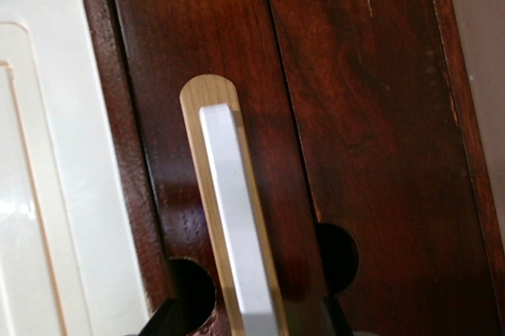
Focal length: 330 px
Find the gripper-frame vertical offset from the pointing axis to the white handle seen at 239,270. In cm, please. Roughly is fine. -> up by 2 centimeters
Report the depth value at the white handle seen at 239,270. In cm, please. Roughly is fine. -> about 14 centimeters
